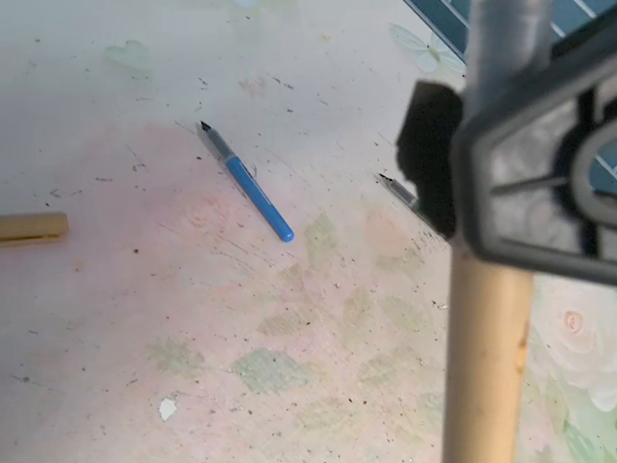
Q: 40 inches: is pixel 378,167 farther than that from the camera?
A: No
Q: Work out how far pixel 229,300 is from the camera's viewpoint.
A: About 14.0 inches
Q: Now find how far pixel 378,167 is from pixel 132,177.
A: About 8.5 inches
Q: Pixel 132,177 is how far from the camera?
A: About 15.4 inches
Q: Looking at this photo, what's the depth of pixel 439,47?
A: About 24.7 inches
Q: From where this photo was taken, how far away is pixel 242,295?
A: About 14.2 inches
Q: Quick check: how far is pixel 242,295 from pixel 55,419?
A: About 4.9 inches
Q: how far apart pixel 439,47 and pixel 95,110
A: About 16.8 inches
